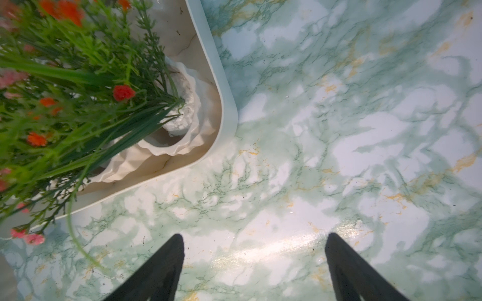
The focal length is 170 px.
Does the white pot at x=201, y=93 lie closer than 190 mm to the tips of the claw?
Yes
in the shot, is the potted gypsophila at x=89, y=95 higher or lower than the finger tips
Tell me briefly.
In the shot, the potted gypsophila at x=89, y=95 appears higher than the finger tips.
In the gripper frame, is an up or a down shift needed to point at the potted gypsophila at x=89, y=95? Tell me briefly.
Shift up.
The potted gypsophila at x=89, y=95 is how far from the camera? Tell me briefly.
Roughly 98 mm.
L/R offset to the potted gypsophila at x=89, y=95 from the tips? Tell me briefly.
95 mm to the left, more or less.
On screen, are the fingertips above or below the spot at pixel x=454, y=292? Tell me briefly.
In the picture, the fingertips are above the spot at pixel x=454, y=292.
